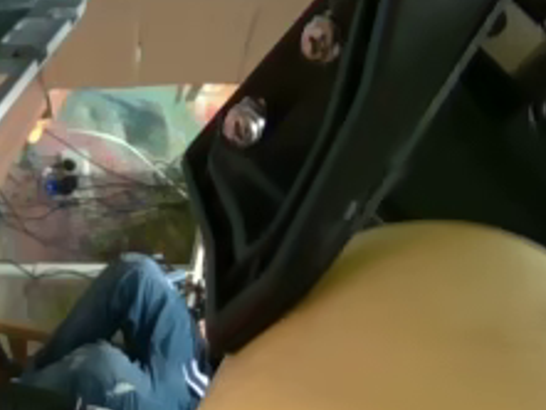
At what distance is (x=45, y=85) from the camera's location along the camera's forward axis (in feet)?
2.935

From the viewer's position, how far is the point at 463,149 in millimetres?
150

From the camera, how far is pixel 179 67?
0.886 meters

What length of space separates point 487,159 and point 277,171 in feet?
0.131

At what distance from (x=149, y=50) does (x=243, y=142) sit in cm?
76.5

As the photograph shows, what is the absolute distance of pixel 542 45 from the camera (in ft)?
0.482

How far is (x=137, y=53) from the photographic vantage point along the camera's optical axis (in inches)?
34.58

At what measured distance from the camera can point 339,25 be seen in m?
0.135

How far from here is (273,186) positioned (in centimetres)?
13.2

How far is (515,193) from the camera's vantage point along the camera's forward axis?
0.486ft

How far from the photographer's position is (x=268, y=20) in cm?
85.7

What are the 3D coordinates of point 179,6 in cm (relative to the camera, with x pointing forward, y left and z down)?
(85.0, 10.0, -20.4)

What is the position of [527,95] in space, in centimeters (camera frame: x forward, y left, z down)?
(14.7, -4.3, -1.9)

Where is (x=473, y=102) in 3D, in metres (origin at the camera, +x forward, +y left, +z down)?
(0.149, -0.035, -0.018)
